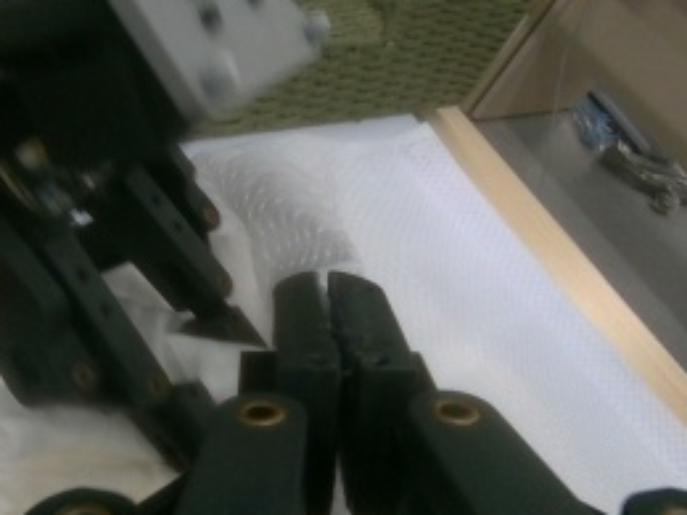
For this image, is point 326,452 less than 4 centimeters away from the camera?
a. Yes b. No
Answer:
b.
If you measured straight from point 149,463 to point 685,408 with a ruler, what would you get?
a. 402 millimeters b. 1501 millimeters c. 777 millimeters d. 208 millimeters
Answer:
a.
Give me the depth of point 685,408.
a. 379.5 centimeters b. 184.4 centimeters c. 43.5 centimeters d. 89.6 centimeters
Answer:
c.
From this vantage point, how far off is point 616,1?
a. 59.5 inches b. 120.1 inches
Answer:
a.
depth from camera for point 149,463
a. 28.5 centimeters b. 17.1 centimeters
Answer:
b.
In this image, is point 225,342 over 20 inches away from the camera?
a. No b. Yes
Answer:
a.
